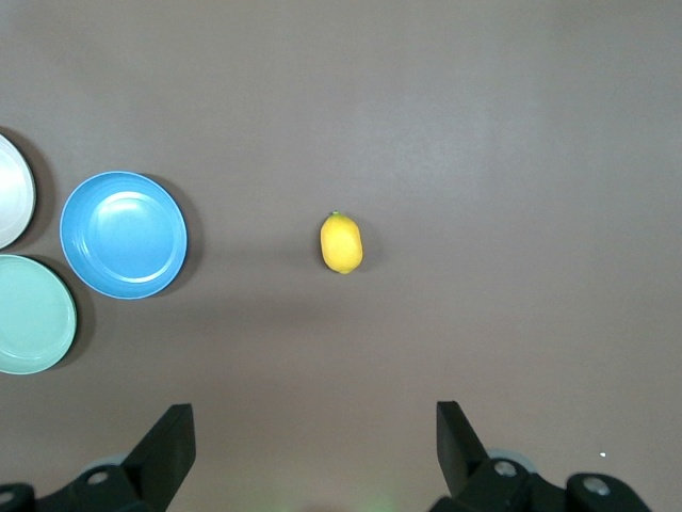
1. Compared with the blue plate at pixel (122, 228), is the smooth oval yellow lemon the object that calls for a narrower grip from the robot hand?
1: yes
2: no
1: yes
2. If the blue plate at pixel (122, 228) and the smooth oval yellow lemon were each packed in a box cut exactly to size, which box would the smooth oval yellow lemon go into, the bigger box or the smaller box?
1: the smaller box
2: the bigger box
1: the smaller box
